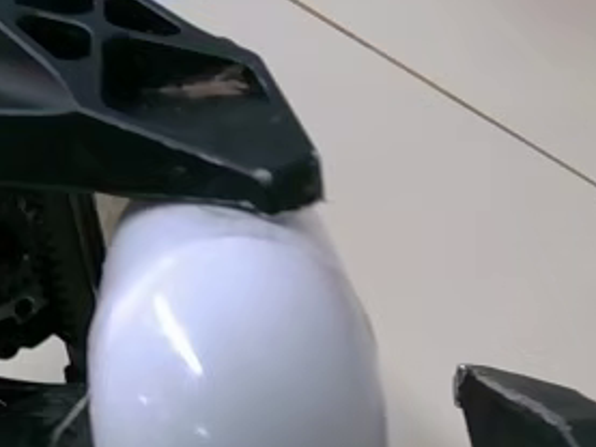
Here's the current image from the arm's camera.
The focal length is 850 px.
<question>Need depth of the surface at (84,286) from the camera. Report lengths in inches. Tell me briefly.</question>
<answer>About 5.7 inches from the camera.</answer>
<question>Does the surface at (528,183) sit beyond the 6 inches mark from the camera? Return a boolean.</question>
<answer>True</answer>
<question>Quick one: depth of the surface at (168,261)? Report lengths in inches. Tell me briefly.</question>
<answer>The surface at (168,261) sits about 2.7 inches away.</answer>
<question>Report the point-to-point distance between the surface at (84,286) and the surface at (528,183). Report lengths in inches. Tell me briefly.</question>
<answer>I'd say 9.4 inches.</answer>
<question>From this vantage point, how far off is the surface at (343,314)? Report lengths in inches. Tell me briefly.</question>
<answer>Depth: 2.6 inches.</answer>
